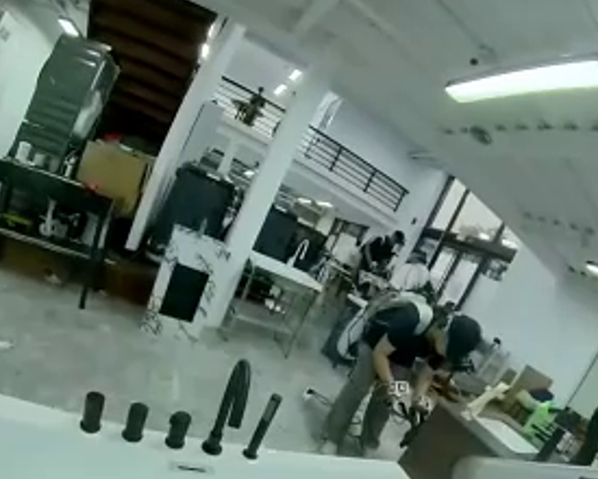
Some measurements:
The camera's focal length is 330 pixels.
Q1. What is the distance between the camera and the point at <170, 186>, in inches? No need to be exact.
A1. Approximately 137 in

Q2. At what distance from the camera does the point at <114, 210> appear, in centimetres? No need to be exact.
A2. Approximately 274 cm

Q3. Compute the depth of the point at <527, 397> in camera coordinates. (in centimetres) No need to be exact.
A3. Approximately 458 cm

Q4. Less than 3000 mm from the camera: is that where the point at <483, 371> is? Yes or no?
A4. No

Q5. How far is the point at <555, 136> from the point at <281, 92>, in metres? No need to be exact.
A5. Approximately 7.10 m

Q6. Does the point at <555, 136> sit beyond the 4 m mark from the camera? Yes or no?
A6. No

